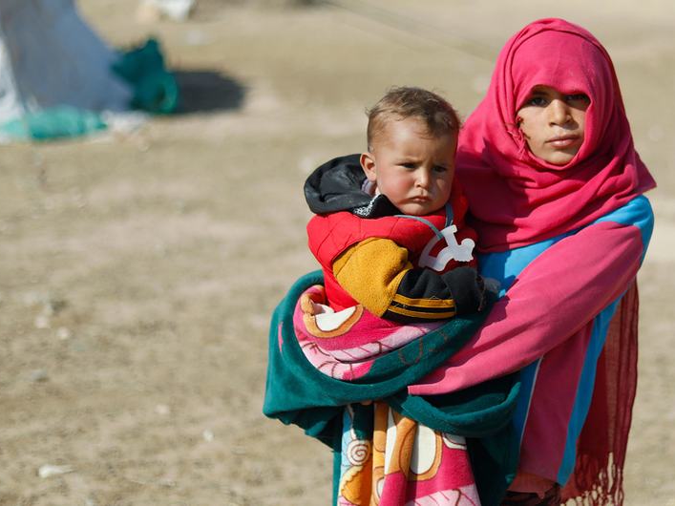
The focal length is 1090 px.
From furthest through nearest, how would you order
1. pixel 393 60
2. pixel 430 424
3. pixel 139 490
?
pixel 393 60
pixel 139 490
pixel 430 424

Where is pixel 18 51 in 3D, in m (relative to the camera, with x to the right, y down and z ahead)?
(-2.87, -1.82, 10.02)

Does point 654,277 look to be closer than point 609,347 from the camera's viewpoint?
No

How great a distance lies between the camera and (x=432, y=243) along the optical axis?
229 centimetres

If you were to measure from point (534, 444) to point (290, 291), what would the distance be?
0.68 metres

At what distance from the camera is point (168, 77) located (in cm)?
1036

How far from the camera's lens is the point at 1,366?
5.32m

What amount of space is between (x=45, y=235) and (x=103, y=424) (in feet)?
8.93

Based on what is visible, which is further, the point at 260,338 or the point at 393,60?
the point at 393,60

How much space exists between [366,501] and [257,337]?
3267 mm

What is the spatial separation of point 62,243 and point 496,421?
17.1 feet

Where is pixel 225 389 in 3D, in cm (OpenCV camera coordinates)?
(-52, 64, 513)

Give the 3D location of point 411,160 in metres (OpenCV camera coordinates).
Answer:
(0.15, -0.19, 2.27)

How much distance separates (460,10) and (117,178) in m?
8.80

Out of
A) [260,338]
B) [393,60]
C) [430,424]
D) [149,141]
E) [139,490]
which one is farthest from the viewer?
[393,60]

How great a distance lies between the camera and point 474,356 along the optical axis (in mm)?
2297

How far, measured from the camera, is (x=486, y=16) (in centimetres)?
1547

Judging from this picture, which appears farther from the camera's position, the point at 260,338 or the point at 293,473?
the point at 260,338

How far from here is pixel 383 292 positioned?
7.16 ft

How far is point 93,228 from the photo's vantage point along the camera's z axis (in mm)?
7344

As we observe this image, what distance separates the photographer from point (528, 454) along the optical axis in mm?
2442

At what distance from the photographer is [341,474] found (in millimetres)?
2479

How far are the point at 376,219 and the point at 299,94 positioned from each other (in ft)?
28.6
